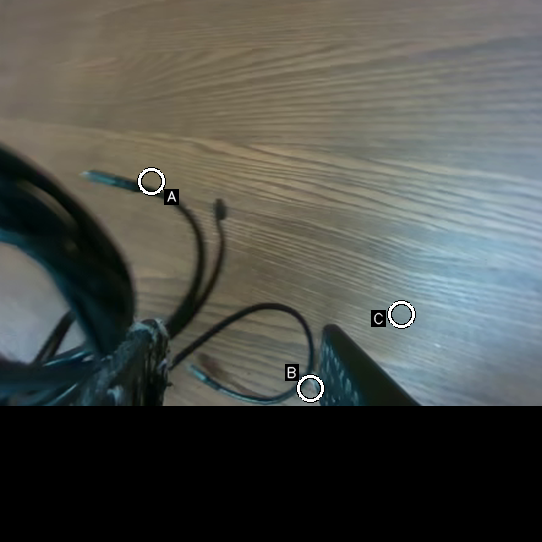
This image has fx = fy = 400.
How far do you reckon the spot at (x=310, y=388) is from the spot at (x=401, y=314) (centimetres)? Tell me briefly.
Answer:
Roughly 10.2 centimeters.
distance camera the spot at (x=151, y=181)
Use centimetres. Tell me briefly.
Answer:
49.9 centimeters, roughly.
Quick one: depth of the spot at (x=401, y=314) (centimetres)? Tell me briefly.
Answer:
Around 32.6 centimeters.
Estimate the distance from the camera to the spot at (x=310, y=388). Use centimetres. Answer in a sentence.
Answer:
It's roughly 34.6 centimeters from the lens.
